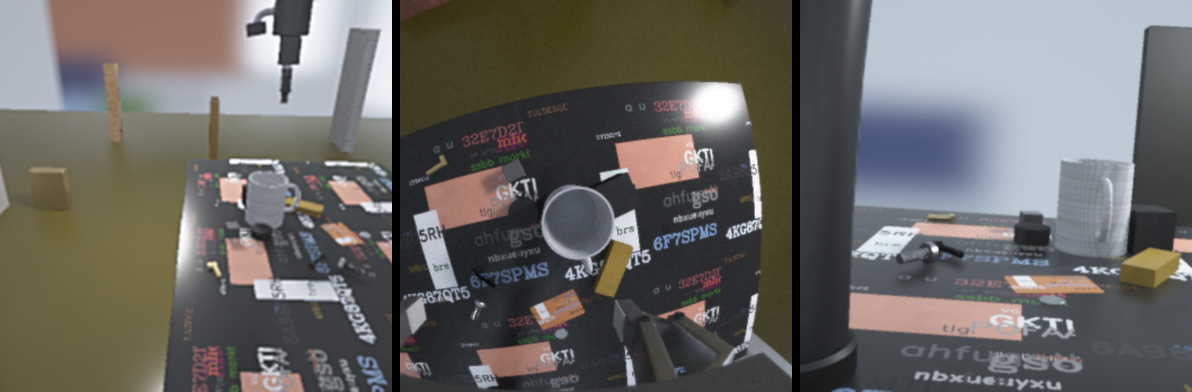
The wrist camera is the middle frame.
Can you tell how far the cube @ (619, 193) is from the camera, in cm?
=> Estimated at 36.4 cm.
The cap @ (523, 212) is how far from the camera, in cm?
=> Around 37.2 cm.
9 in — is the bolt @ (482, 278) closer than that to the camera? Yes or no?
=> no
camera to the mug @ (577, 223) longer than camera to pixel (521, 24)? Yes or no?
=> no
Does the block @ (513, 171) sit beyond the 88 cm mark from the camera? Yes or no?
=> no
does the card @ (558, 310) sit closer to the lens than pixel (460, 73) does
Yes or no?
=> yes
